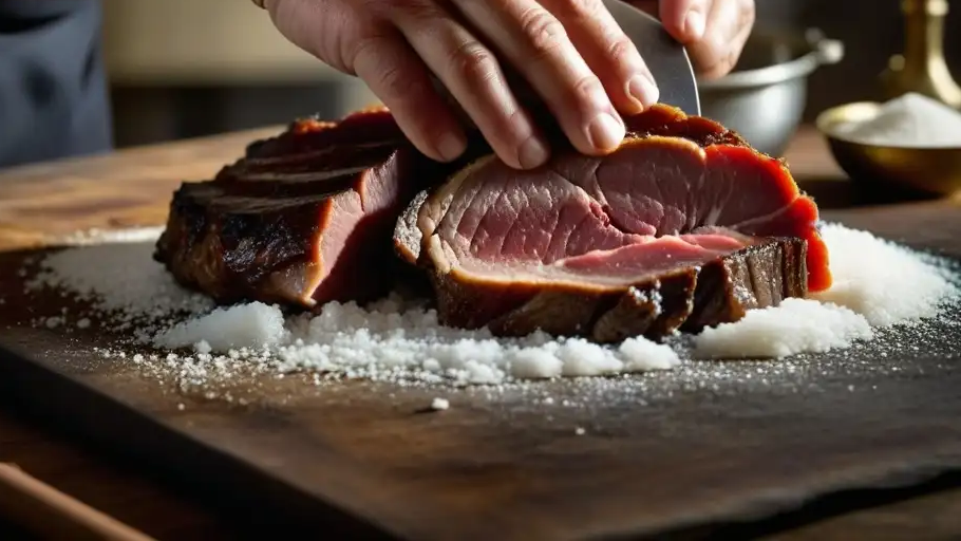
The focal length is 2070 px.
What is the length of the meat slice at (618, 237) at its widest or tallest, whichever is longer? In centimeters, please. 16.5cm.
